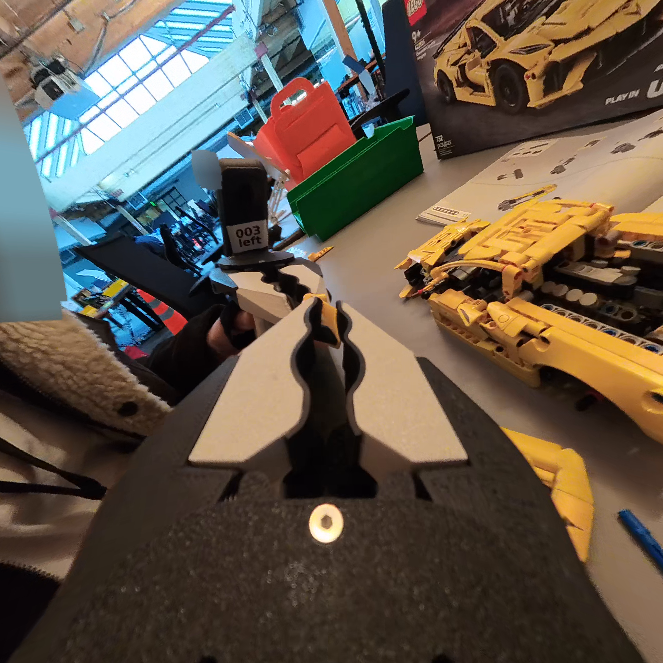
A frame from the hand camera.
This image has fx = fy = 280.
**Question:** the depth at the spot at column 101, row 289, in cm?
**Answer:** Maybe 368.9 centimetres.

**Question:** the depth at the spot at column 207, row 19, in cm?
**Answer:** Maybe 474.3 centimetres.

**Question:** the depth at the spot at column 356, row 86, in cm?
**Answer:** Maybe 369.4 centimetres.

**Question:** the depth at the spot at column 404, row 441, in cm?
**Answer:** Maybe 6.8 centimetres.

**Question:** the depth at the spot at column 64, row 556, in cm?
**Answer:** Maybe 18.6 centimetres.

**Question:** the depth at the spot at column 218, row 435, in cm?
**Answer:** Maybe 6.9 centimetres.

